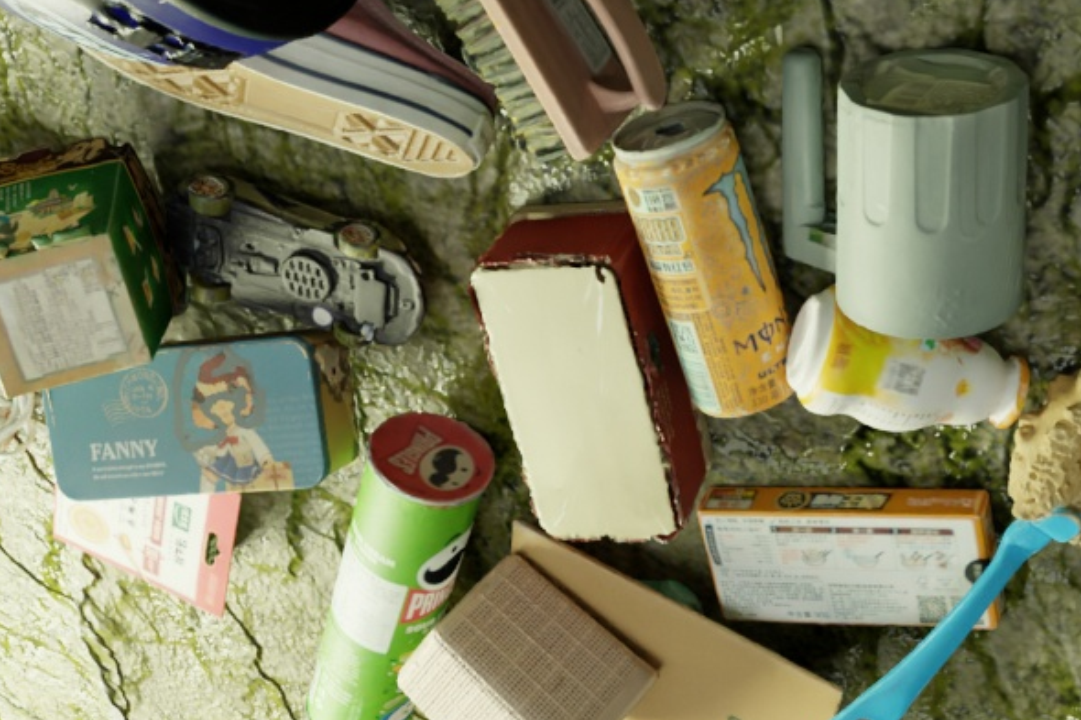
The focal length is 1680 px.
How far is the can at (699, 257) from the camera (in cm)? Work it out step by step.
Edges: (659, 106), (761, 411)
Actual size ≈ 15.3 cm
Size in pixels = √((761 − 659)² + (411 − 106)²) = 322 px
Depth = focal length × actual size ÷ size in pixels = 1680 × 15.3 ÷ 322 = 79.8 cm
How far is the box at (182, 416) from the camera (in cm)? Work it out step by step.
Edges: (47, 430), (354, 402)
Actual size ≈ 17.4 cm
Size in pixels = √((354 − 47)² + (430 − 402)²) = 308 px
Depth = focal length × actual size ÷ size in pixels = 1680 × 17.4 ÷ 308 = 94.9 cm
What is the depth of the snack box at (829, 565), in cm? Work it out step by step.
Edges: (701, 536), (995, 541)
Actual size ≈ 15.6 cm
Size in pixels = √((995 − 701)² + (541 − 536)²) = 294 px
Depth = focal length × actual size ÷ size in pixels = 1680 × 15.6 ÷ 294 = 89.1 cm
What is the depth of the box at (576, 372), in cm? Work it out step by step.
Edges: (540, 205), (638, 541)
Actual size ≈ 17.8 cm
Size in pixels = √((638 − 540)² + (541 − 205)²) = 350 px
Depth = focal length × actual size ÷ size in pixels = 1680 × 17.8 ÷ 350 = 85.4 cm
